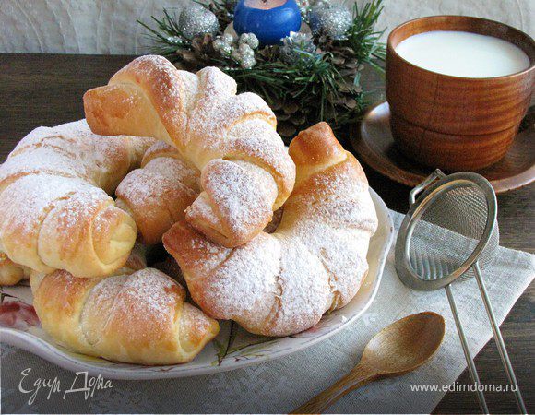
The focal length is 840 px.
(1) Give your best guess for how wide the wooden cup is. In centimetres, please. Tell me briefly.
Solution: About 10.1 centimeters.
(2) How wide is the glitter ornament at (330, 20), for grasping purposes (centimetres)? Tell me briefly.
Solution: Something like 3.1 centimeters.
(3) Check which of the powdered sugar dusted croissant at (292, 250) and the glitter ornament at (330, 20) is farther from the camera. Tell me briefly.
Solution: The glitter ornament lies farther out.
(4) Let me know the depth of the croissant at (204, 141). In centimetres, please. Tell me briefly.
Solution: It's 44.5 centimeters away.
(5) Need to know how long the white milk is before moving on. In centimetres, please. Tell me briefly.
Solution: close to 9.2 centimeters
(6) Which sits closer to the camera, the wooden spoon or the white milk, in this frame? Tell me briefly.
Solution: Going with the wooden spoon.
